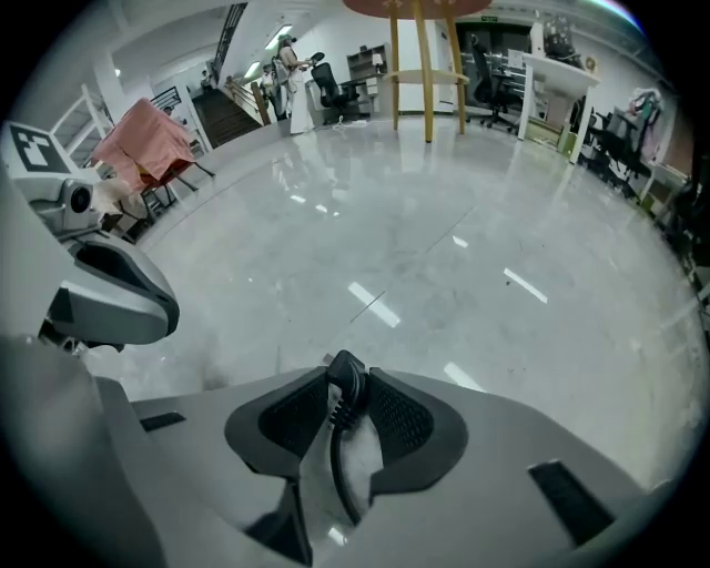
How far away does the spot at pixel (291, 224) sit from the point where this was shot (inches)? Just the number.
9.4
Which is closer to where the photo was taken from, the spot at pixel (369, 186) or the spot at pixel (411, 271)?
spot at pixel (411, 271)
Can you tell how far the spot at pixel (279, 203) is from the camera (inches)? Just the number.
11.8
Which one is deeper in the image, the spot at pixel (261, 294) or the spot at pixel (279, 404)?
spot at pixel (261, 294)
